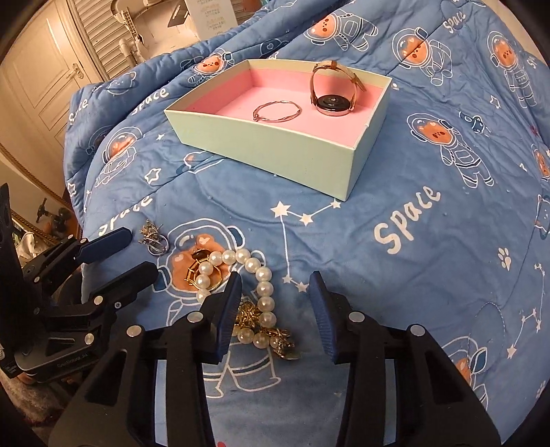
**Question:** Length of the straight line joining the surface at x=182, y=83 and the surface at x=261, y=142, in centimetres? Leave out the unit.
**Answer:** 24.6

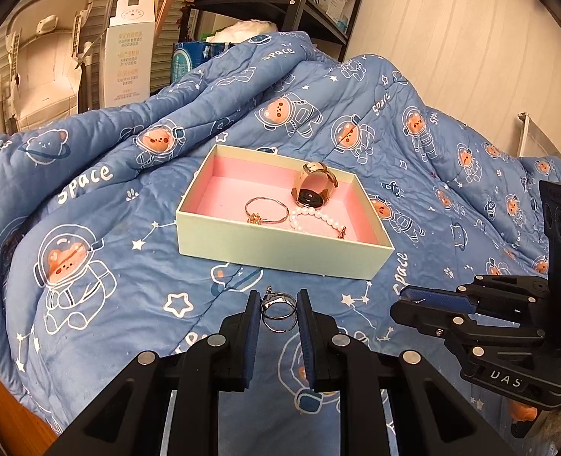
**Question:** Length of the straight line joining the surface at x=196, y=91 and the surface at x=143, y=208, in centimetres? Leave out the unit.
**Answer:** 26.4

